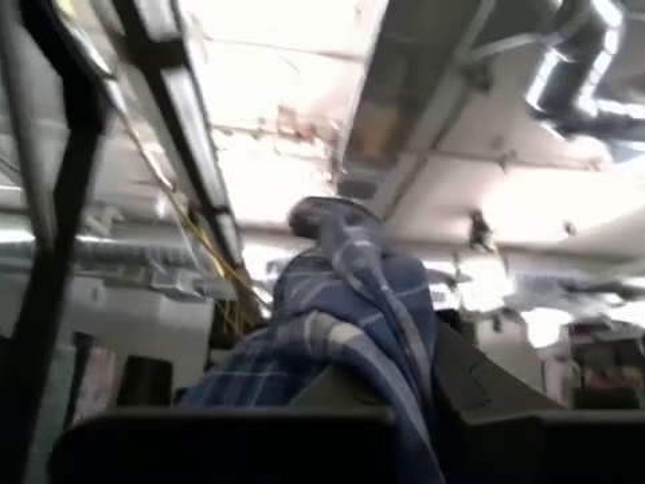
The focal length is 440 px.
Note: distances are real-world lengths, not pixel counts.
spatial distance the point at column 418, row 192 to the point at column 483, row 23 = 2158mm
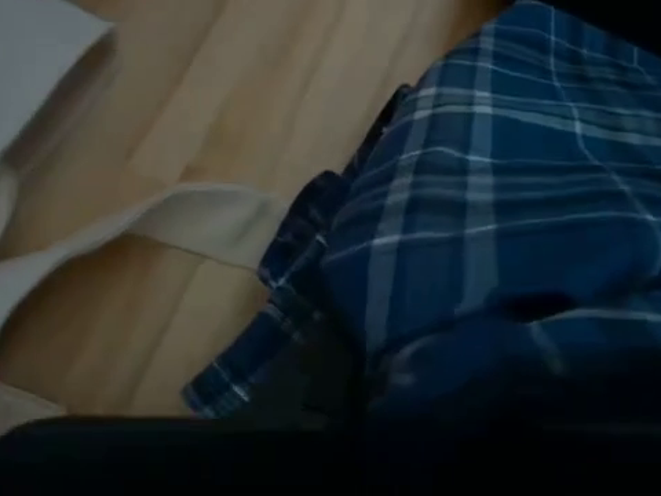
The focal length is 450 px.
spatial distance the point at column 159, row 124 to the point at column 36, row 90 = 51mm
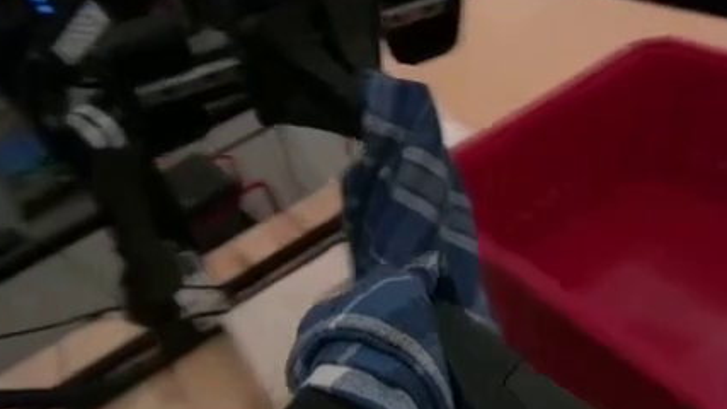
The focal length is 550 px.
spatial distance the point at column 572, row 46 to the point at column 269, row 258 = 775mm
